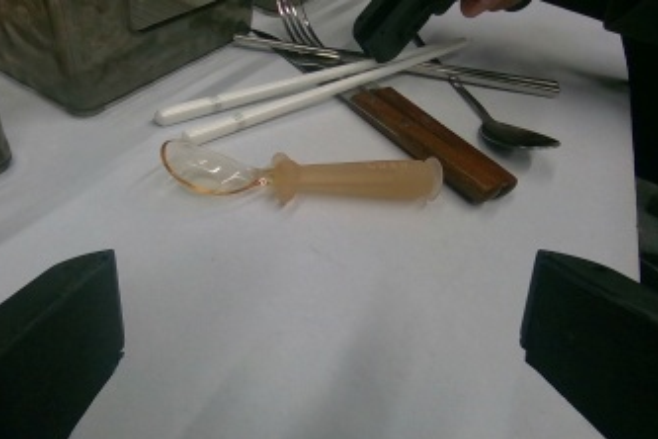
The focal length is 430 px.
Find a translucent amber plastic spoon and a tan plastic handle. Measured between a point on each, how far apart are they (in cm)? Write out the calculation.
Translucent amber plastic spoon: pixel (208, 173), depth ≈ 19.5 cm
Tan plastic handle: pixel (392, 178), depth ≈ 19.9 cm
Difference across the image ≈ 8.5 cm
Depth difference = 19.9 - 19.5 = 0.4 cm
Straight-line distance = √(difference across the image² + depth difference²) = √(8.5² + 0.4²) = 8.5 cm
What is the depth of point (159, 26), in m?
0.219
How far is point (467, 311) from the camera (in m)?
0.170
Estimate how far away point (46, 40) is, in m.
0.188
